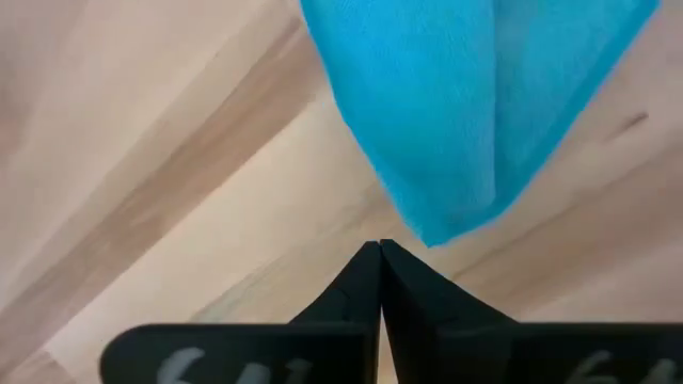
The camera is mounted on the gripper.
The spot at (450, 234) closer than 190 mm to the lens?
Yes
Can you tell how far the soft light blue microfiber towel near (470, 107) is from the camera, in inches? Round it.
About 5 in
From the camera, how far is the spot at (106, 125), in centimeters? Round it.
About 17 cm
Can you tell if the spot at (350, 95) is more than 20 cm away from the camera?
No
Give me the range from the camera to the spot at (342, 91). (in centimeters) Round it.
About 14 cm
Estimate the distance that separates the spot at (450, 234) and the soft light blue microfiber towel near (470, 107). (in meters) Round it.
About 0.05 m
